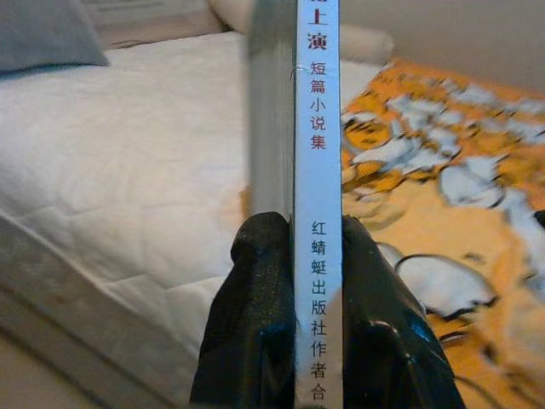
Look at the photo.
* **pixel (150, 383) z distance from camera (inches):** 22
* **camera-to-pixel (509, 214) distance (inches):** 21
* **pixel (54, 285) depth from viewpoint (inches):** 22
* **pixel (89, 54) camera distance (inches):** 34
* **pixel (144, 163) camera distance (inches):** 22
